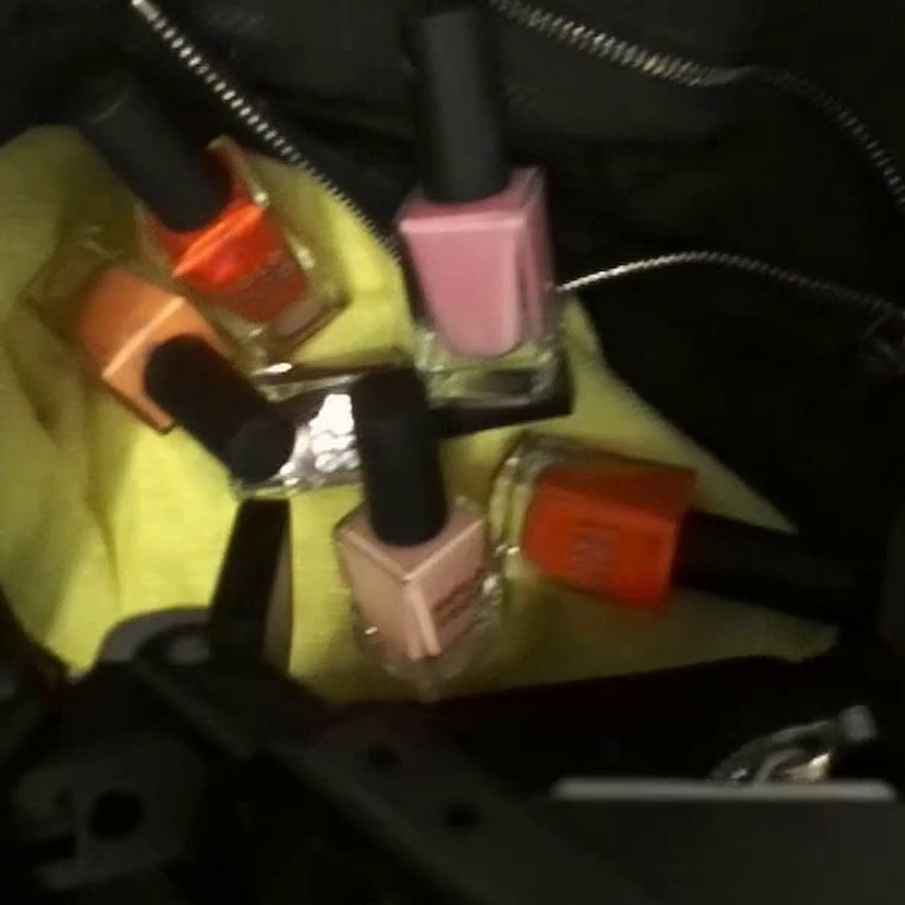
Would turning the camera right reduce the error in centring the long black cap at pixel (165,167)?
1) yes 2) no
2
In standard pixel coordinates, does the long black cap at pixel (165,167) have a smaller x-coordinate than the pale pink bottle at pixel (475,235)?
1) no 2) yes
2
